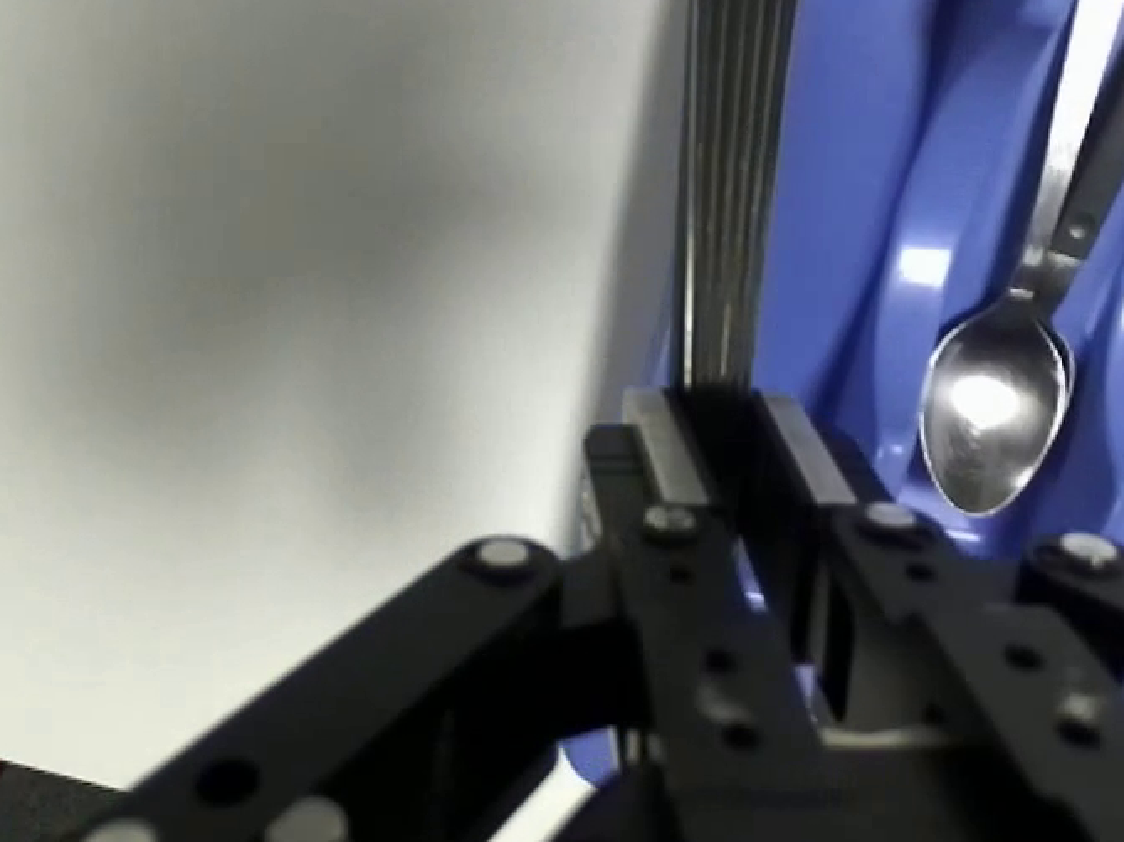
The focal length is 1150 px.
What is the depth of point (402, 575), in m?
0.44
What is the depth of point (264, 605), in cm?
45.6
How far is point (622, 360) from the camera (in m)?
0.39
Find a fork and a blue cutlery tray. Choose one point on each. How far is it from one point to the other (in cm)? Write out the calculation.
Fork: at (745, 110), depth ≈ 15.3 cm
Blue cutlery tray: at (842, 261), depth ≈ 35.8 cm
Offset in the image plane ≈ 7.6 cm
Depth offset = 35.8 - 15.3 = 20.5 cm
Straight-line distance = √(offset in the image plane² + depth offset²) = √(7.6² + 20.5²) = 21.9 cm
